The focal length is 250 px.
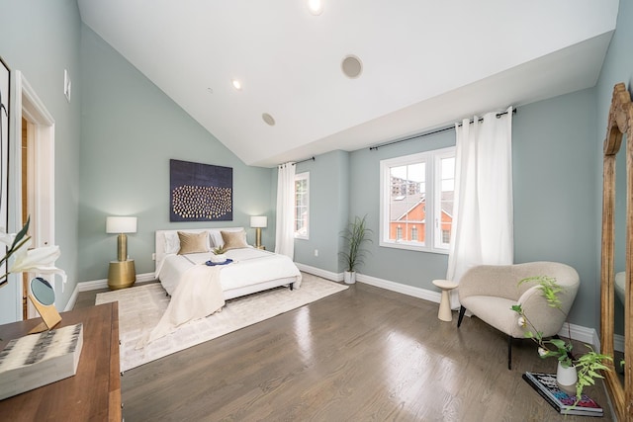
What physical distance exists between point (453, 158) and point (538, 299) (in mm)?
1889

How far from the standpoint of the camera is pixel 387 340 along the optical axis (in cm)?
235

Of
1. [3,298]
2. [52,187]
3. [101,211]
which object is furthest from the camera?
[101,211]

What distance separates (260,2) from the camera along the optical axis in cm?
240

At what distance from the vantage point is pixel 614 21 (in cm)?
155

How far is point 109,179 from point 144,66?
195 cm

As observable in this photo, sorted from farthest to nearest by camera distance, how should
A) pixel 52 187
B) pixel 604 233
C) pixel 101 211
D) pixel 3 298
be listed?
pixel 101 211 → pixel 52 187 → pixel 604 233 → pixel 3 298

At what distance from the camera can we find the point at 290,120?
11.9 feet

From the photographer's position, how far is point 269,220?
19.4 feet

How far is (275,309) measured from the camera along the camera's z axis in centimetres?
300

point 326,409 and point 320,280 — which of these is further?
point 320,280

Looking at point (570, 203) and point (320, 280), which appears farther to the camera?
point (320, 280)

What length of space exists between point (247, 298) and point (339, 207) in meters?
2.03

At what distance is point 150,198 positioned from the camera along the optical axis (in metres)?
4.36

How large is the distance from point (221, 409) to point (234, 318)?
1273mm

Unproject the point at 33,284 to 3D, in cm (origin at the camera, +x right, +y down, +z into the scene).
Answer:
(-110, 28, 97)

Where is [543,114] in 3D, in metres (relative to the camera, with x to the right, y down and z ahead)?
(2.30, -0.98, 2.53)

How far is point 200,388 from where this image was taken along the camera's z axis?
1.71 metres

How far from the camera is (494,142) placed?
2721 millimetres

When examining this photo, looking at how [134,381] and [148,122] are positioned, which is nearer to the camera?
[134,381]

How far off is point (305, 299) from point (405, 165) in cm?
242

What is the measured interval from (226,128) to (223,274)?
2832 millimetres

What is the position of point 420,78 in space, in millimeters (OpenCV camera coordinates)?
(973, -1236, 2324)
